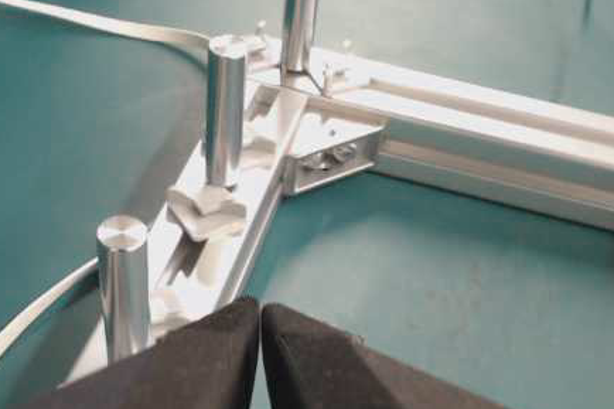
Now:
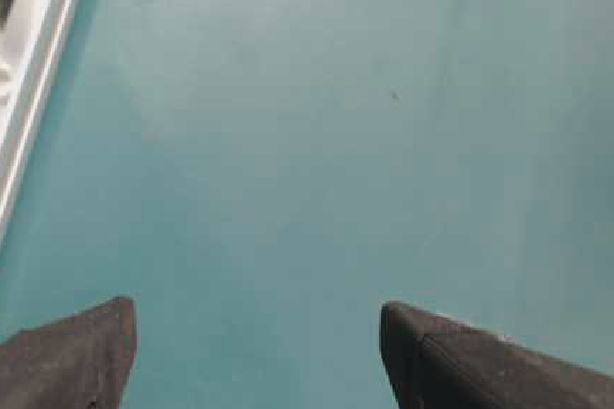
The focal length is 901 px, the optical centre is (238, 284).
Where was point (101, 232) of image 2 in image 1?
out of view
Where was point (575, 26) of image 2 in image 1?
out of view
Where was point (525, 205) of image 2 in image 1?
out of view
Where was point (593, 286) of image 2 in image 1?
out of view
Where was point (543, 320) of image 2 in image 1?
out of view
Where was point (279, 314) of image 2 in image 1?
out of view
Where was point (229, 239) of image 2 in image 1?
out of view
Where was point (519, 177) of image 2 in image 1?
out of view
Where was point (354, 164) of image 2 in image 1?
out of view
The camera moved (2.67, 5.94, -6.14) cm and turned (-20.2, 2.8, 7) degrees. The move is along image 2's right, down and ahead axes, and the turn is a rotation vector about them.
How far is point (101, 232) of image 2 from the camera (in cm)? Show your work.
In image 1: out of view, so can't triangulate
Estimated depth ~ 29.0 cm
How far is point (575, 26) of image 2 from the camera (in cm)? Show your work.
In image 1: out of view, so can't triangulate
Estimated depth ~ 33.2 cm
